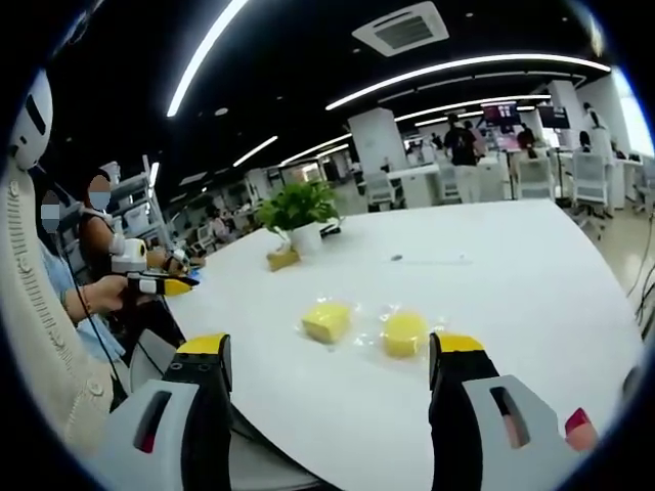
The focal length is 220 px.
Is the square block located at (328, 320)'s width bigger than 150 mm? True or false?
False.
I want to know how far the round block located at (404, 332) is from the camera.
32.4 cm.
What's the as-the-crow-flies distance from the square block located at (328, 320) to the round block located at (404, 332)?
16.1 cm.
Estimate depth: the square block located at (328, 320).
42.1 cm.
